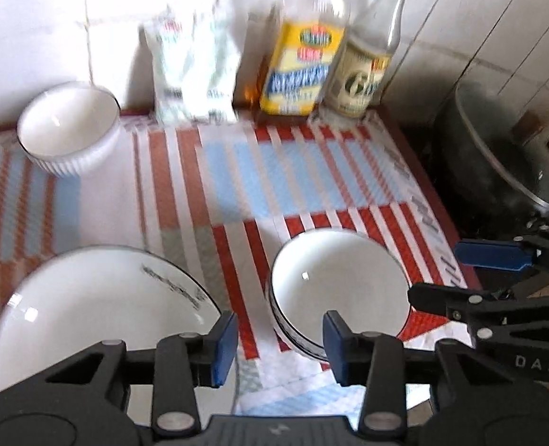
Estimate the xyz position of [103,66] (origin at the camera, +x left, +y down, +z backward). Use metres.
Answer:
(0.204, -0.190, -0.358)

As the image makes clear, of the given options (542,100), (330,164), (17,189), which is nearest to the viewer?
(17,189)

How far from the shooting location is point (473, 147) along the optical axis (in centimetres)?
40.9

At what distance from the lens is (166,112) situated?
1.299 ft

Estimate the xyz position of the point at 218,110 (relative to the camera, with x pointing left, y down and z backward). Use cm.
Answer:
(6.9, -13.8, -41.2)

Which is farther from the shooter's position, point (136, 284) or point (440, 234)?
point (440, 234)

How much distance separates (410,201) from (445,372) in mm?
412

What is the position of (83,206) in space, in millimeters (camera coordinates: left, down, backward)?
(201, -19, -334)

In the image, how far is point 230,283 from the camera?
33.6 cm

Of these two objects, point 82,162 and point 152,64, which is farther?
point 152,64

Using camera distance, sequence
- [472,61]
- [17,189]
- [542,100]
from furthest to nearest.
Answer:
1. [542,100]
2. [472,61]
3. [17,189]

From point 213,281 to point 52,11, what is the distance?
0.340 m

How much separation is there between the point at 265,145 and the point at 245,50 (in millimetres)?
124

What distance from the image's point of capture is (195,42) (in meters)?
0.355

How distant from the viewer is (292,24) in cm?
32.5

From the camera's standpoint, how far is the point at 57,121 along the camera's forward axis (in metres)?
0.336

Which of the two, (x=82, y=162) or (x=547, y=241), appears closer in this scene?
(x=547, y=241)

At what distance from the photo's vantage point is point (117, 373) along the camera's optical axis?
7.7cm

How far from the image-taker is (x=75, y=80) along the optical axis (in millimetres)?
357

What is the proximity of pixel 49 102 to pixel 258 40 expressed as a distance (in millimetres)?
259

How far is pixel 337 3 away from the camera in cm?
32.8

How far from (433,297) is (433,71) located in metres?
0.479

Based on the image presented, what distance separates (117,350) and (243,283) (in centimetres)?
25.5
